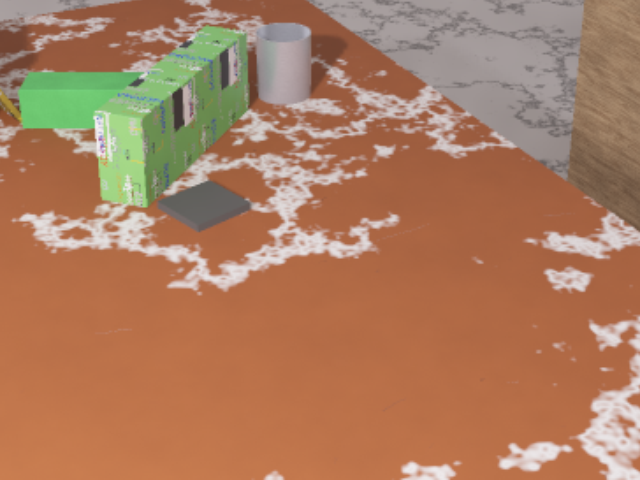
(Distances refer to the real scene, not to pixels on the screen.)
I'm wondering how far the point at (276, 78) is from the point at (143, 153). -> roughly 21 cm
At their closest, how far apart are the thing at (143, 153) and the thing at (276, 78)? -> roughly 2 cm
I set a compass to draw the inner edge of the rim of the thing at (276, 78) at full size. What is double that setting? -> roughly 5 cm
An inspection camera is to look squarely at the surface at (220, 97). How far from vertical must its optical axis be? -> roughly 90°
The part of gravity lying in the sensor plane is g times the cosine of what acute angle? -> roughly 31°
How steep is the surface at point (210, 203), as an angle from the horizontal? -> roughly 0°
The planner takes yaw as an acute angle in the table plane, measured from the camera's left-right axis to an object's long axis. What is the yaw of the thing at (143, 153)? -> roughly 69°
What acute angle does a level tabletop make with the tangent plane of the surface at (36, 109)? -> roughly 90°
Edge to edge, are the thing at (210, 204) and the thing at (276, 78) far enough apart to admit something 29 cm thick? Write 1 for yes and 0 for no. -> 0
